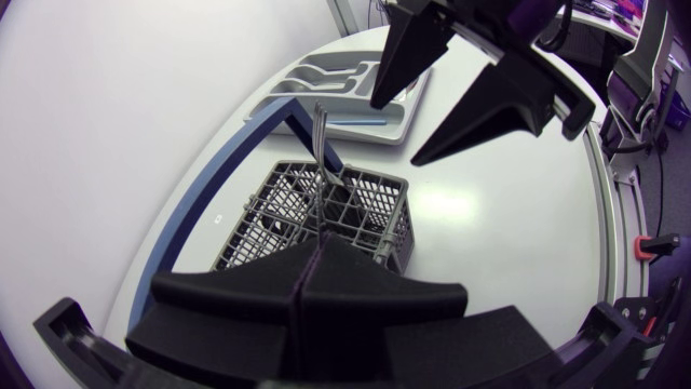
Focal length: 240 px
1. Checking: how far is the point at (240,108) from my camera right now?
705 millimetres
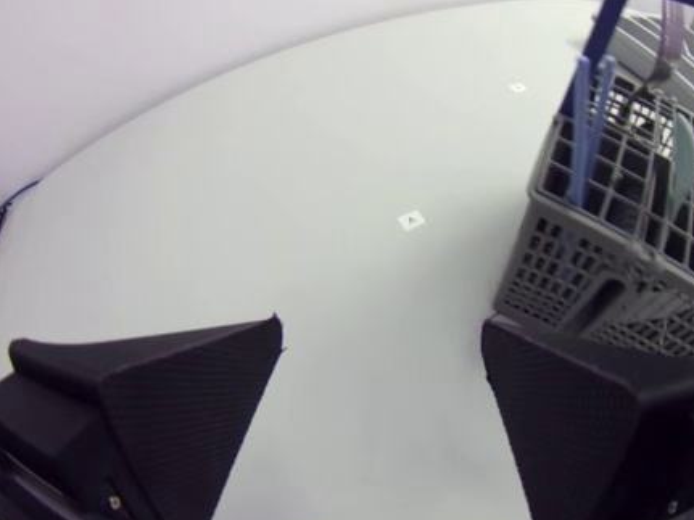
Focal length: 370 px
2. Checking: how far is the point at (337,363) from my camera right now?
232 millimetres
